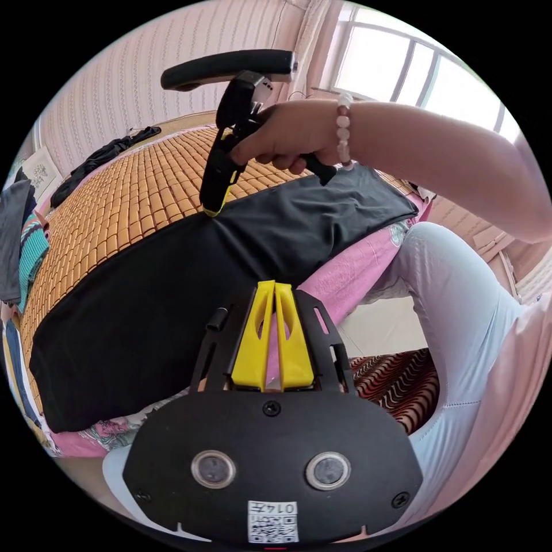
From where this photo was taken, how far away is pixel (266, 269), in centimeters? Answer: 20.3cm or so.
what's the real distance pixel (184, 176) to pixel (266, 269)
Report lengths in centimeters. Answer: That's roughly 34.1cm.
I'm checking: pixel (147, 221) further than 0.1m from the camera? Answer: yes
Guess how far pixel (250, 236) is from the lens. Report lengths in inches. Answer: That's 8.5in.
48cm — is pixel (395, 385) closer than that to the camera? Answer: yes
